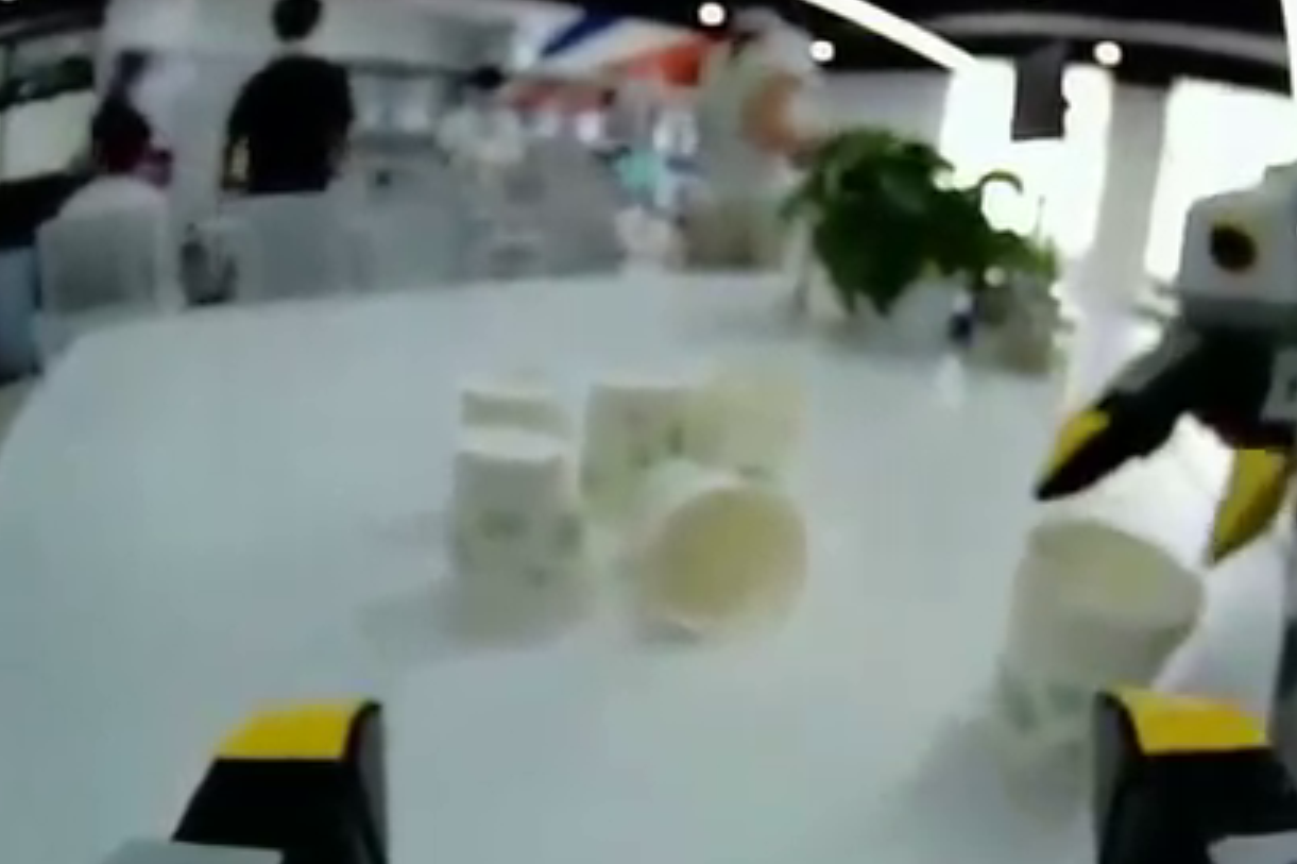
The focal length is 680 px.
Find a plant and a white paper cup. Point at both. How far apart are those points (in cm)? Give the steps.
Plant: pixel (890, 221), depth ≈ 85.0 cm
White paper cup: pixel (721, 543), depth ≈ 30.0 cm
Offset across the image ≈ 38.4 cm
Depth offset = 85.0 - 30.0 = 55.0 cm
Total distance = √(offset across the image² + depth offset²) = √(38.4² + 55.0²) = 67.1 cm
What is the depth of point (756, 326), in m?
1.003
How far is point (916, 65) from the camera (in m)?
5.337
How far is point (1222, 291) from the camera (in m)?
0.245
